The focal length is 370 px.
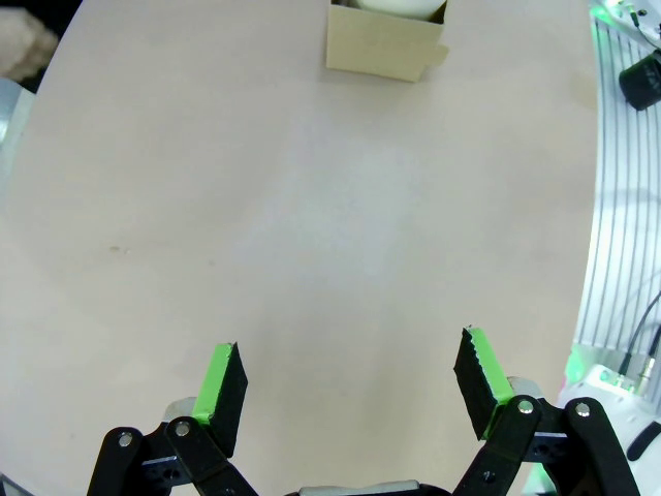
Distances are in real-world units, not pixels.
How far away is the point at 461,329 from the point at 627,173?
1.489 ft

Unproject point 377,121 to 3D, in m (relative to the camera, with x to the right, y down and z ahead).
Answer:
(0.041, -0.114, 0.309)

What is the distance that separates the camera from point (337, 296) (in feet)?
0.987

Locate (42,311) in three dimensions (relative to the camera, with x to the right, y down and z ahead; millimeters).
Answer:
(-285, 57, 291)

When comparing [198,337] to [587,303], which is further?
[587,303]

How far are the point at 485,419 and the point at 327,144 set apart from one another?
254mm

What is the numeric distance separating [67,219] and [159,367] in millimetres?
166

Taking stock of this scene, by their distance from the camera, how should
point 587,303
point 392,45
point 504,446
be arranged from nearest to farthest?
1. point 504,446
2. point 392,45
3. point 587,303

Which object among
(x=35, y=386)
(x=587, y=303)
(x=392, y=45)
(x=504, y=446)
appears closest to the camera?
(x=504, y=446)

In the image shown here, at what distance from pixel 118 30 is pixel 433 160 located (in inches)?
13.94

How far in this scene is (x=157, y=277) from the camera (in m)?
0.297

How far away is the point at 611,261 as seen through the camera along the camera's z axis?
457 mm

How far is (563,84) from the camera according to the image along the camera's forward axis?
31.8cm

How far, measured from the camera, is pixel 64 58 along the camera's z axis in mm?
302

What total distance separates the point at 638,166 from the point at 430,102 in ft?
1.512

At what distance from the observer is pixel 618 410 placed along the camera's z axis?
334 millimetres

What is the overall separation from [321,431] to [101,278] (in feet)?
0.778

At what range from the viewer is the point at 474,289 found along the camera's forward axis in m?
0.305

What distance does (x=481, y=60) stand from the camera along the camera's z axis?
12.41 inches

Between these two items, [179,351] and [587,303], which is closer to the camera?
[179,351]

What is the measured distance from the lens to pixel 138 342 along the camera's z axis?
29.4cm

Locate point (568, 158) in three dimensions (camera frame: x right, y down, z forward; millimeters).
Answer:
(238, -95, 314)
